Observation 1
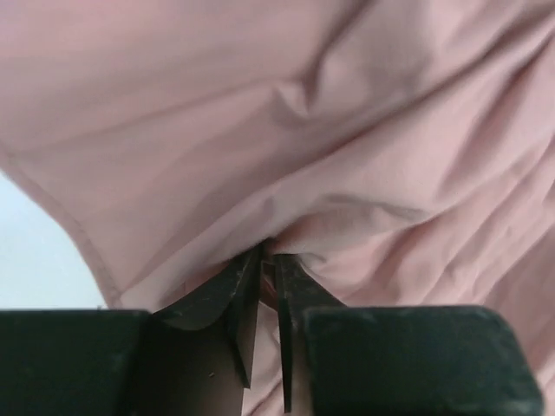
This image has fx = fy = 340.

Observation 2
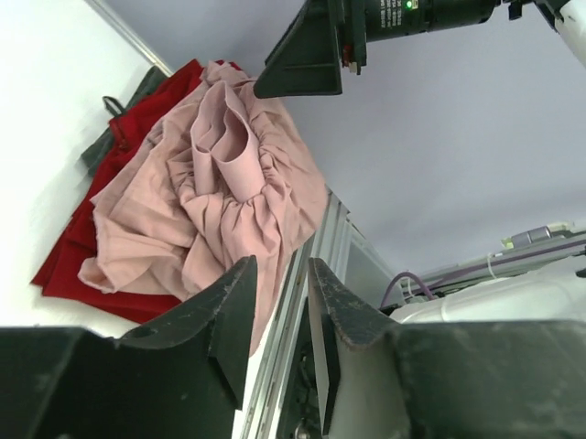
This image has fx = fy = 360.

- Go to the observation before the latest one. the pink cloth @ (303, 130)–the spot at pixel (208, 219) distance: 0.048 metres.
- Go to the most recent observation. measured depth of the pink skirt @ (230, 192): 0.314 metres.
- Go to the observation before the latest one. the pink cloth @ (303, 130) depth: 0.124 metres.
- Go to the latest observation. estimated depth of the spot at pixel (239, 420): 0.101 metres.
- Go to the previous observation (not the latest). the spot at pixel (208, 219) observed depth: 0.127 metres.
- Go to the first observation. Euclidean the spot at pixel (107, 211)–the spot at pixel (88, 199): 0.007 metres.
